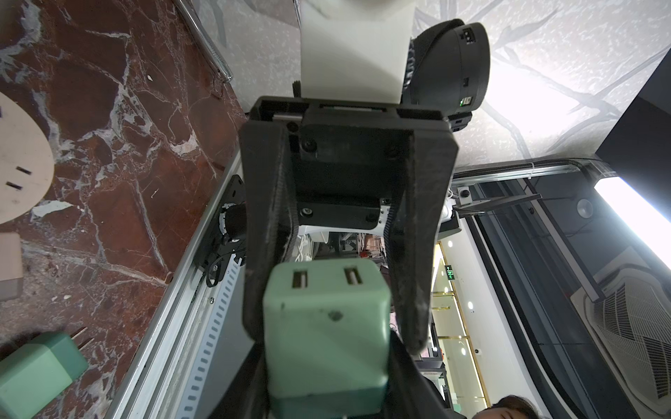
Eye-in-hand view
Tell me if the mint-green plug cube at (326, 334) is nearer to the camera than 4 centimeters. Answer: No
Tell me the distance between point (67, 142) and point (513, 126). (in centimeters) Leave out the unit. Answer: 85.8
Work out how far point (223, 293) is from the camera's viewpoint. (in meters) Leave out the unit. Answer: 0.427
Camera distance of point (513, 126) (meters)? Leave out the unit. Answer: 0.632
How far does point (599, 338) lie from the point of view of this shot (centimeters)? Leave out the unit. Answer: 179.7
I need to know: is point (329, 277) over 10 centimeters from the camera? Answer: No
